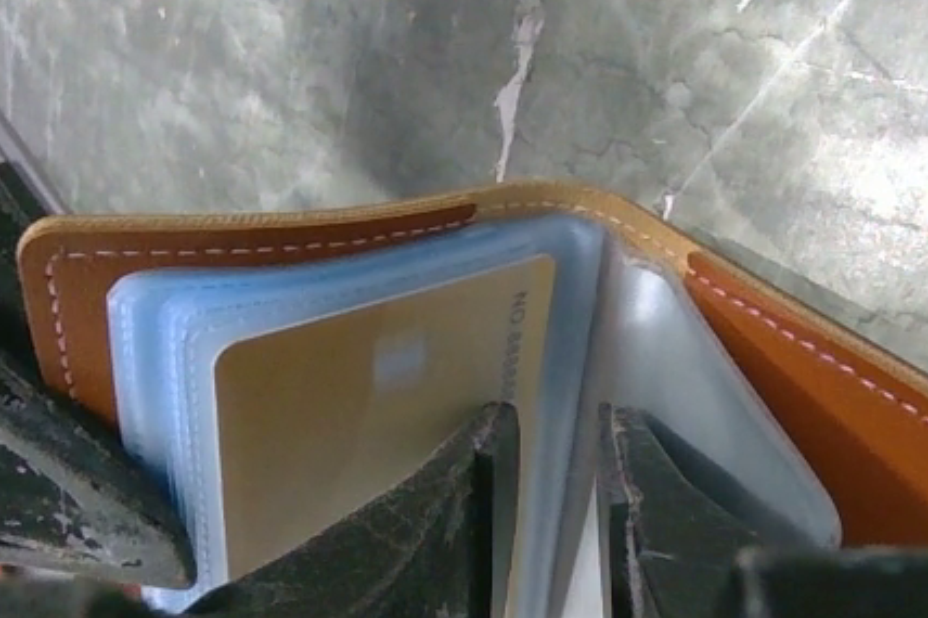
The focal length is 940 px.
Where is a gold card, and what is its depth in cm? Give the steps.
Pixel: (348, 391)
Endpoints: (220, 465), (539, 372)
Apparent size = √((539 - 220)² + (465 - 372)²) = 332 px
True size ≈ 4.8 cm
Depth = focal length × true size / apparent size = 940 × 4.8 / 332 = 13.6 cm
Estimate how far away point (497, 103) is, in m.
0.160
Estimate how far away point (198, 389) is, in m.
0.115
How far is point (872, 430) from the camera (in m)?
0.112
